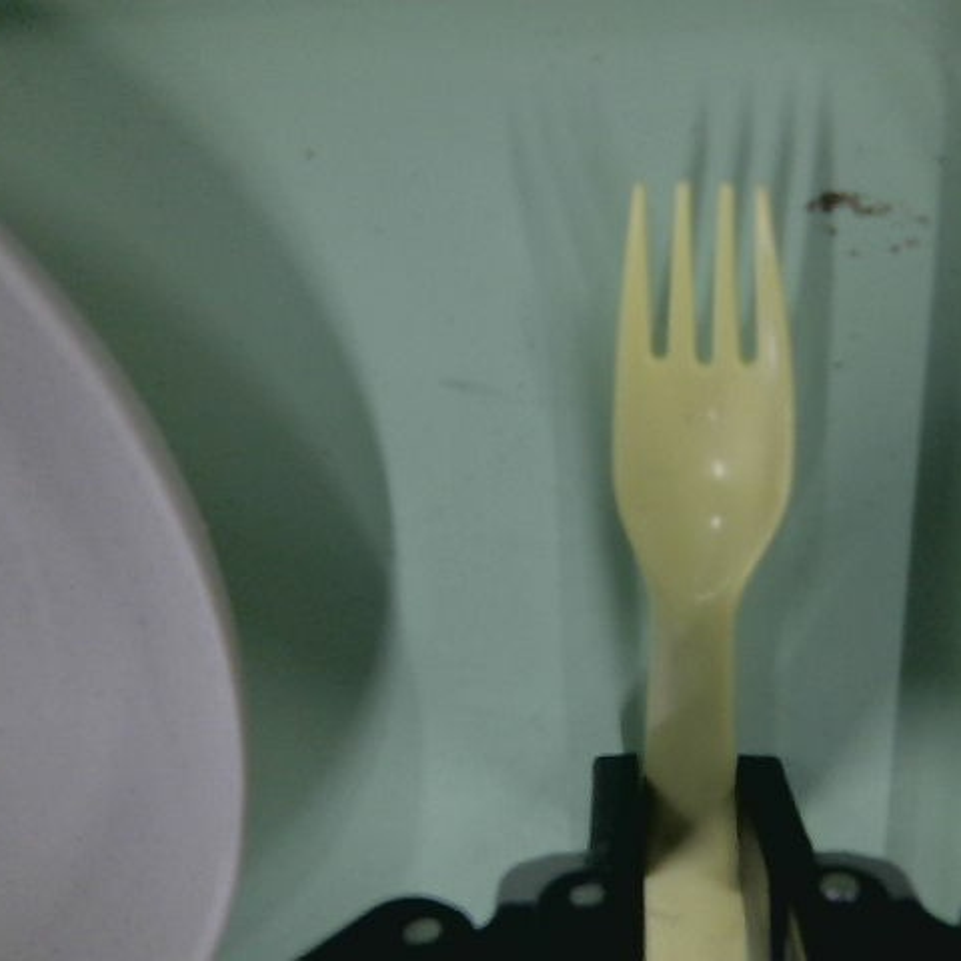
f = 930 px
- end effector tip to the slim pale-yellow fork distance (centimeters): 7
